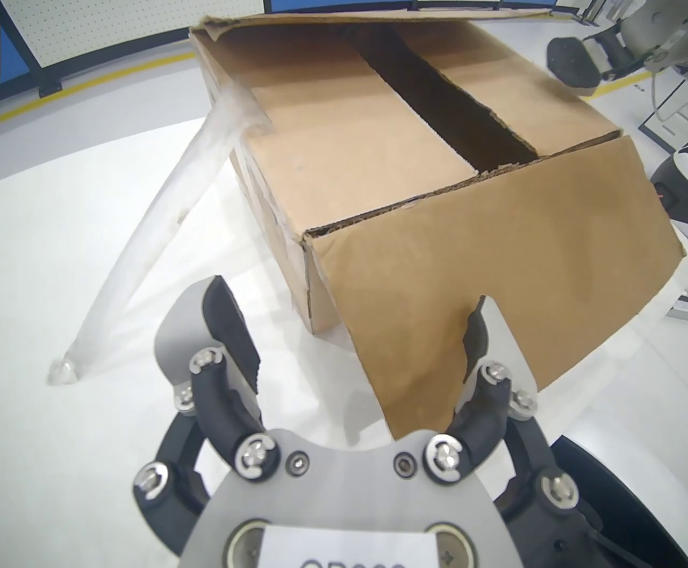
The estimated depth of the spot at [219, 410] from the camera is 6.9 centimetres.
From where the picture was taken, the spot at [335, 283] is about 11.5 centimetres away.
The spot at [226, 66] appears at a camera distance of 17.0 centimetres.
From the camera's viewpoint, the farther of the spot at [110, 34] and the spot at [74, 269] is the spot at [110, 34].
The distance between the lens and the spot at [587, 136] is 19.3 centimetres.
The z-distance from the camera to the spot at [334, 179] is 13.7 centimetres.
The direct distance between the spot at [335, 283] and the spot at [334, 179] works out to 6.0 centimetres.
